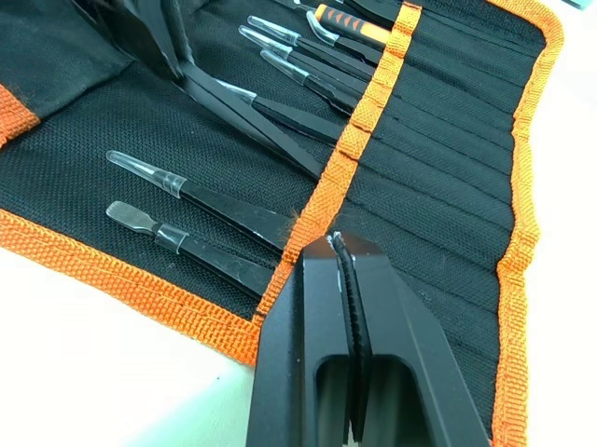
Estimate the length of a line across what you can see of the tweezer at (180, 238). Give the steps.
True size: about 5.0 cm
Edges: (115, 202), (266, 287)
Size in the image = sqrt((266 - 115)^2 + (287 - 202)^2) = 173 px
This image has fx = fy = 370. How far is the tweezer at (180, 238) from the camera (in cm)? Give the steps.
Distance from the camera = focal length * true size / size in the image = 370 * 5.0 / 173 = 10.7 cm
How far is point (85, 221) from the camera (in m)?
0.101
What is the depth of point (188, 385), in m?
0.088
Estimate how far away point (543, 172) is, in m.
0.151
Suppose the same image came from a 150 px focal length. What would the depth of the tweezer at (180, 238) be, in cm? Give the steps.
Distance from the camera = focal length * true size / size in the image = 150 * 5.0 / 173 = 4.3 cm
